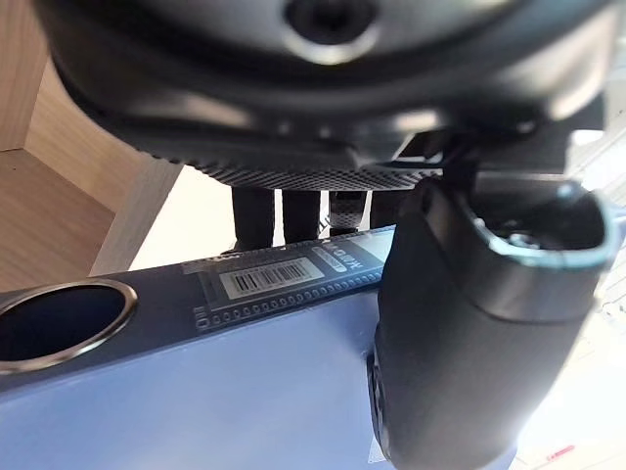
Question: between the spot at x=325, y=35 and the spot at x=167, y=451 which is further from camera
Answer: The spot at x=167, y=451.

Question: is the spot at x=172, y=378 further away than 9 centimetres from cam
(Y/N)
Answer: N.

Question: What's the depth to the spot at x=414, y=220? Give it in cm.
Answer: 5.4 centimetres.

Question: Could you tell me how far apart the spot at x=325, y=35 and the spot at x=167, y=451 really are? Give it in cm.
Answer: 9.5 centimetres.

Question: Estimate depth: the spot at x=234, y=351. Give it in cm.
Answer: 6.9 centimetres.

Question: What's the distance from my viewpoint to the spot at x=424, y=172? Give it in cm.
Answer: 6.6 centimetres.

Question: What's the camera's distance to the spot at x=224, y=336? Give it in cm.
Answer: 6.6 centimetres.

Question: I want to know how far the spot at x=234, y=351 is from the spot at x=224, y=336. Give it in cm.
Answer: 0.5 centimetres.

